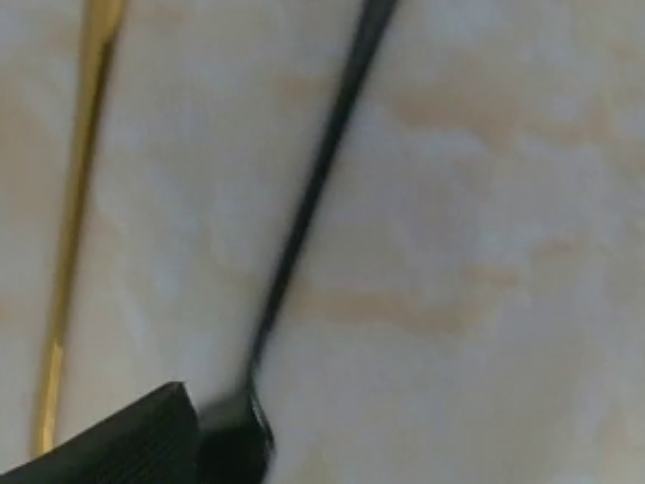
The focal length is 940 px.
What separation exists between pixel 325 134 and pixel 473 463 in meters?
0.09

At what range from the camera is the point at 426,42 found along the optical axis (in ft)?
0.76

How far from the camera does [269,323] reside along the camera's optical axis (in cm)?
23.8

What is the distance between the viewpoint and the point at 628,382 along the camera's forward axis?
226 mm

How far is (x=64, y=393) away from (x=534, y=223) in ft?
0.41

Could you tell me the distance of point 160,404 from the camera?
13.8 centimetres

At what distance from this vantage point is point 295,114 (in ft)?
0.77

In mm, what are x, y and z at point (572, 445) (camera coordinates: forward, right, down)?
(228, 63, 51)

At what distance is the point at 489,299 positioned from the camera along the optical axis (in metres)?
0.23

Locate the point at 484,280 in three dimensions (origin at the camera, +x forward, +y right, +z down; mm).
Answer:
(230, 40, 9)

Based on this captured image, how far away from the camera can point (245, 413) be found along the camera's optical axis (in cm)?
23.9

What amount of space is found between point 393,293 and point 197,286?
49 millimetres

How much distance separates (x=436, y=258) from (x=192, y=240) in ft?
0.20

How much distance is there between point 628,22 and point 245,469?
146 mm

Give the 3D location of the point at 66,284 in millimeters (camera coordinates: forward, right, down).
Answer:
(244, -62, 11)

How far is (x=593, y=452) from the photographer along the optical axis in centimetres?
22.7

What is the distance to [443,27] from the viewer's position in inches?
9.05

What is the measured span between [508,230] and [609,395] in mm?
48
